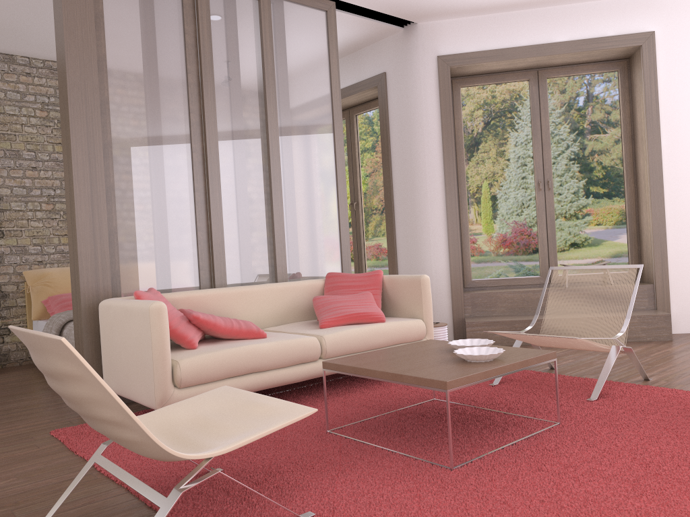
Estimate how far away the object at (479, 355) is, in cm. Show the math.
Edges: (453, 352), (503, 352)
Physical size ~ 24.5 cm
Size in the image = 503 - 453 = 50 px
Focal length ~ 600 px
Distance = focal length * physical size / size in the image = 600 * 24.5 / 50 = 294.0 cm
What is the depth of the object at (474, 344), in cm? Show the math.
Edges: (449, 344), (494, 341)
Physical size ~ 24.1 cm
Size in the image = sqrt((494 - 449)**2 + (344 - 341)**2) = 45 px
Distance = focal length * physical size / size in the image = 600 * 24.1 / 45 = 321.3 cm
